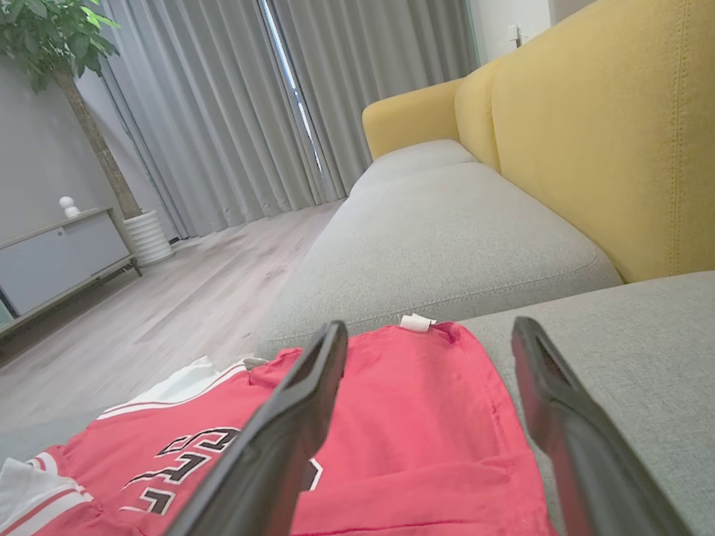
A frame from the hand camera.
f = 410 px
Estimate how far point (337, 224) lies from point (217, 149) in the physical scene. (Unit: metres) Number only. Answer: 3.030
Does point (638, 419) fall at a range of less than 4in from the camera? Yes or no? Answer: No
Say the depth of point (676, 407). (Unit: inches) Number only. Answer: 8.4
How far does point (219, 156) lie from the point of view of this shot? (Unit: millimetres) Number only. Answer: 3767
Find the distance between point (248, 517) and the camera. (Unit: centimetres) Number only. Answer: 6.2
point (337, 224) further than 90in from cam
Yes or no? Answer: No
